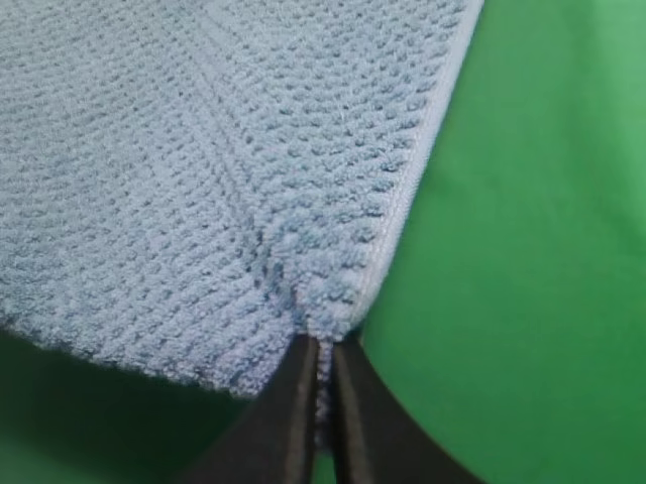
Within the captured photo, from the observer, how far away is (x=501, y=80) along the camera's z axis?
24.1 cm

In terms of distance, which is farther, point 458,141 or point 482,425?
point 458,141

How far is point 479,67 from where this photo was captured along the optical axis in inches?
9.62

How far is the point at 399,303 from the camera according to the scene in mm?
234

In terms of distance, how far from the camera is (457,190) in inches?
9.32

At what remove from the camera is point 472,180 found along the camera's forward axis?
0.236 metres

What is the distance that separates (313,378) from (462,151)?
17.1 centimetres

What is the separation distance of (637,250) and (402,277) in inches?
3.88

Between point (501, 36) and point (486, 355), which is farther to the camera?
point (501, 36)

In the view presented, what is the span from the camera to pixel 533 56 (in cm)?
23.9

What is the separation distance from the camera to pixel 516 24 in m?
0.244

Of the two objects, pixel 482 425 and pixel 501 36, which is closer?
pixel 482 425

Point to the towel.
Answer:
[203, 171]

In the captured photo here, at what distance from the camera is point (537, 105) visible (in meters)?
0.234

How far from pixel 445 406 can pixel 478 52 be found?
0.551ft

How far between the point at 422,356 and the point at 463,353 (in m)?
0.018

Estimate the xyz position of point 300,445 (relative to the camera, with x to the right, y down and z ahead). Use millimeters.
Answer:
(-3, 33, 76)

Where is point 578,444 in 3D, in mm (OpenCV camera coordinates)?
(104, 87, 204)
